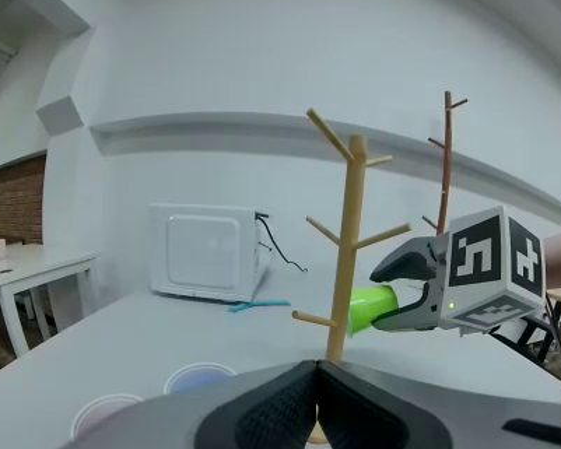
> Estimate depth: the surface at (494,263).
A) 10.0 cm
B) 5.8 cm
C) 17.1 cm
A
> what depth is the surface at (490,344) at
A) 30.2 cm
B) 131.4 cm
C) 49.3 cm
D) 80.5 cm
A
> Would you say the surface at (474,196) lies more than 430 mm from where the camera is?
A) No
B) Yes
B
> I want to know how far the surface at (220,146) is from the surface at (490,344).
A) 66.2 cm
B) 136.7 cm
B
